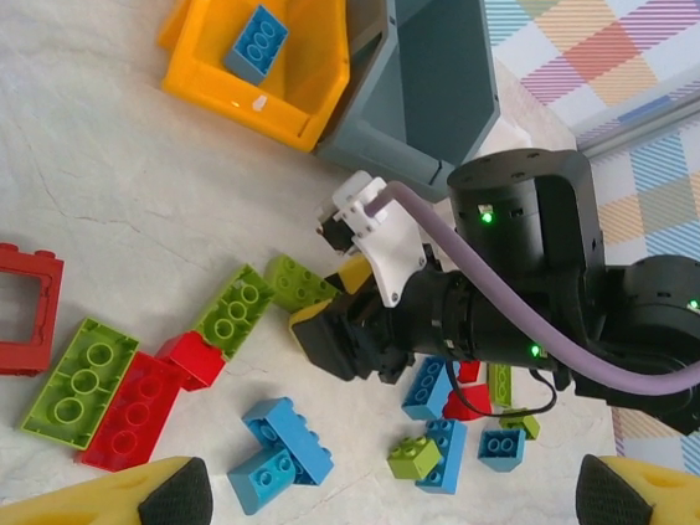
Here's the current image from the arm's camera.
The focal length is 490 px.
- Is the gripper going to be short of the lime green lego near <70, 407> even after moving 30cm in the direction it points?
= Nope
- Is the gripper going to be short of the blue brick near <252, 55> even after moving 60cm in the direction it points?
= Nope
- Is the gripper going to be short of the light blue lego near <444, 432> even after moving 61cm in the direction it points?
= Nope
- In its own camera frame, must the tool tip rise or drop to point straight at the blue brick near <252, 55>?
= up
- What's the left-right separation from the fingertips to the blue brick near <252, 55> (cm)? Just the number. Count right as positive.
= -11.0
- Work out how far left or right the lime green lego near <70, 407> is from the claw. (in cm) Just the number. Count right as positive.
= -16.7
